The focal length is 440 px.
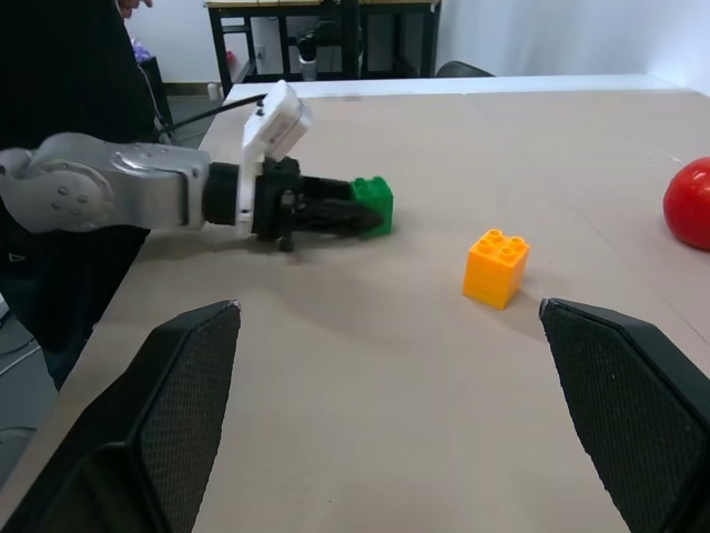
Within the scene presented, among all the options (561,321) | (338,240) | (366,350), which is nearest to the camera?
(561,321)

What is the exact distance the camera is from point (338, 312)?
0.300 meters

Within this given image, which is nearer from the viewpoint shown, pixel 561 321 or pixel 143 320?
pixel 561 321

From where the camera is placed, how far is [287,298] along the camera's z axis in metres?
0.312

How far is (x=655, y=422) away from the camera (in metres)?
0.066

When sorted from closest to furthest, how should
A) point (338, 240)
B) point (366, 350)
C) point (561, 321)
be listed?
point (561, 321)
point (366, 350)
point (338, 240)

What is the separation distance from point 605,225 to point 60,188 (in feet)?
1.446

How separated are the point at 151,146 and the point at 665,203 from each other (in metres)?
0.432

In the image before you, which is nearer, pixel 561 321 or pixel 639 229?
pixel 561 321

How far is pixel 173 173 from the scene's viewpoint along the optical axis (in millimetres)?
321

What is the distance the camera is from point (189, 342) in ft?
0.243

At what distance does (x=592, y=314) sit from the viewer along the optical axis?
84mm

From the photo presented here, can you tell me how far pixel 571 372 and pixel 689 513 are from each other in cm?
3.1

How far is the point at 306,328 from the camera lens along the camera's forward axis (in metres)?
0.288

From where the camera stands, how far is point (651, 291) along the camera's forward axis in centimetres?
32.5

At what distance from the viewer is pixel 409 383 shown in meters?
0.253

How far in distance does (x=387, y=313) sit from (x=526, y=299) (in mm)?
102

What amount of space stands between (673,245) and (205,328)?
0.425 meters

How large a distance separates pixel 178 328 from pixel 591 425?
0.078 m

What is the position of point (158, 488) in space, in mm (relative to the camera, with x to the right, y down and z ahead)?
(-27, 31, 61)

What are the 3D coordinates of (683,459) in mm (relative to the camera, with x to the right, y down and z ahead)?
(46, 27, 60)

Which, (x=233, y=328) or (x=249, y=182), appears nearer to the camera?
(x=233, y=328)

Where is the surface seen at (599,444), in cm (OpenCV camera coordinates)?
(4.5, 3.2, 7.9)
